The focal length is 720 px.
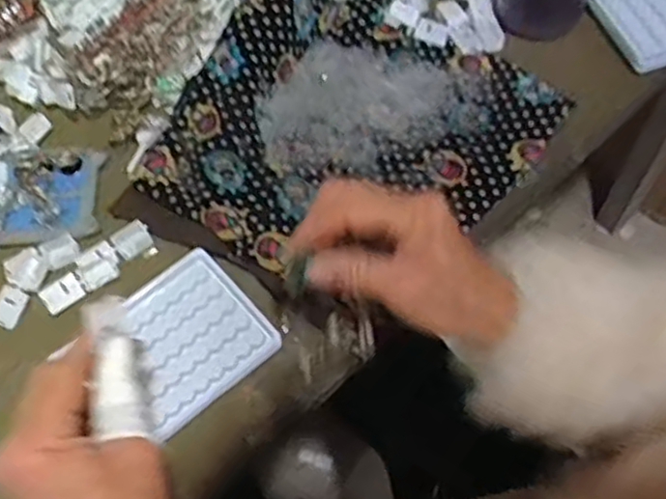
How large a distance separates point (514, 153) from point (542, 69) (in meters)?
0.09

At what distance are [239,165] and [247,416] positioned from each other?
0.19m

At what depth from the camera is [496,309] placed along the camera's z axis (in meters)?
0.39

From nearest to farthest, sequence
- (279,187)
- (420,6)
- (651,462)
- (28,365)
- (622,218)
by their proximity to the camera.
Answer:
(651,462) → (28,365) → (279,187) → (420,6) → (622,218)

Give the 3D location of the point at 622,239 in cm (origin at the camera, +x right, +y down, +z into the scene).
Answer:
(50.9, -1.7, 128.7)

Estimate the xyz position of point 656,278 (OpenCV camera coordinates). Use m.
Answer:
(0.185, 0.017, 0.417)

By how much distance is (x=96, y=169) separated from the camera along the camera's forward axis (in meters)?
0.56

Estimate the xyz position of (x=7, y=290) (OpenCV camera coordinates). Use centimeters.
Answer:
(-23.2, 2.9, 50.5)

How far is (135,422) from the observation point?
334 millimetres

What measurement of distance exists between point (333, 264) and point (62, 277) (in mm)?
216

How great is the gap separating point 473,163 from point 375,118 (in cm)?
8.3

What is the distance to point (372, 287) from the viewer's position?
40.0 cm

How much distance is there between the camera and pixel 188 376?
46.4cm

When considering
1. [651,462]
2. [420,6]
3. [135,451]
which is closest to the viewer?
[135,451]

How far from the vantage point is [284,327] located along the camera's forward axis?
48.8 centimetres

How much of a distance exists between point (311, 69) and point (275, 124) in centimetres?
6.1

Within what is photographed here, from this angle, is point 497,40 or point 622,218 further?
point 622,218

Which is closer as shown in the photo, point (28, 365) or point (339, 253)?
point (339, 253)

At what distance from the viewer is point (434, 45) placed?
0.59m

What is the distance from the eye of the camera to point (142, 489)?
31.5cm

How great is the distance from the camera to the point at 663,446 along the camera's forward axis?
1.199 feet

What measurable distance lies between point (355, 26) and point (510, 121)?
155mm

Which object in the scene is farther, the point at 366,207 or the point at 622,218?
the point at 622,218
